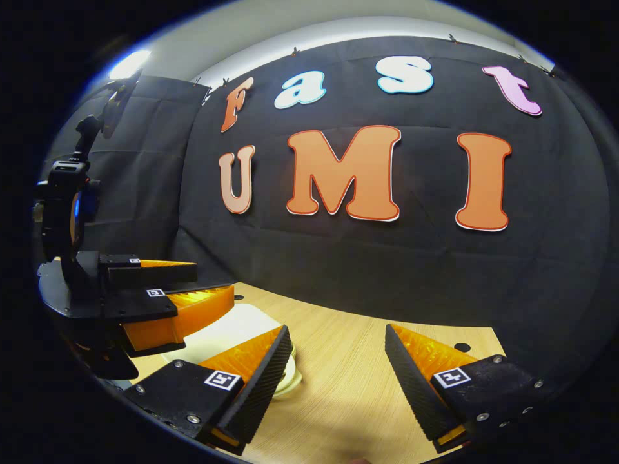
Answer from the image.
Using depth, how far is the spot at pixel [365, 365] from the spot at pixel [253, 369]? Answer in a sentence. -> The spot at pixel [365, 365] and the spot at pixel [253, 369] sit about 0.428 meters from each other.
Using depth, how far is the spot at pixel [361, 201] from the spot at pixel [231, 170]? Answer in a sentence. -> The spot at pixel [361, 201] and the spot at pixel [231, 170] sit about 0.585 meters from each other.
Using depth, how far is the spot at pixel [273, 343] from the spot at pixel [483, 296]? Answer in a sentence. -> The spot at pixel [273, 343] and the spot at pixel [483, 296] sit about 0.572 meters from each other.
Is the spot at pixel [253, 369] in excess of 0.2 meters from the lens? Answer yes or no. -> No.
How much distance separates the camera from the spot at pixel [361, 201]? Answer in a sentence. -> The spot at pixel [361, 201] lies at roughly 0.534 meters from the camera.
Distance of the spot at pixel [260, 175] from the lens? Answer in a sentence. -> The spot at pixel [260, 175] lies at roughly 0.719 meters from the camera.
Camera distance of the spot at pixel [483, 296]? Answer in a sentence. -> The estimated depth of the spot at pixel [483, 296] from the camera is 0.388 meters.
